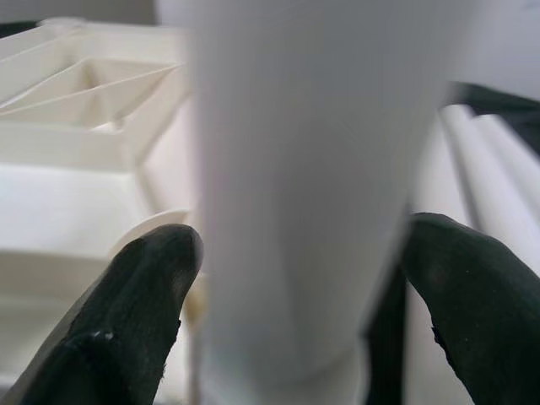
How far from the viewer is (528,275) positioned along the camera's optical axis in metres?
0.06

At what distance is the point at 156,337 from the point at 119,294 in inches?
0.66

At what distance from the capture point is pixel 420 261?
3.43 inches

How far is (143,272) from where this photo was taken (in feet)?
0.23

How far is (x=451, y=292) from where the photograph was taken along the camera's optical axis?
0.08 m

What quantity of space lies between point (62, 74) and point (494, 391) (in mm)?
365

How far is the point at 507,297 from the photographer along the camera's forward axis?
6.2 cm

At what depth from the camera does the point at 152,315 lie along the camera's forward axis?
7.2 centimetres

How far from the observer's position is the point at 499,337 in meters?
0.07

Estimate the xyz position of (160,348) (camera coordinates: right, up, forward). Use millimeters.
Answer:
(-24, -33, 75)

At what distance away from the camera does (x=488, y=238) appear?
0.08 m

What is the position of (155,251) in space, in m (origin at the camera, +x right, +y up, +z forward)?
(-0.025, -0.012, 0.075)

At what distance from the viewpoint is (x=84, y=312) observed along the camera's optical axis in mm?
58

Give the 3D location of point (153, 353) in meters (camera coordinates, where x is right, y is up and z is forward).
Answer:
(-0.025, -0.033, 0.071)
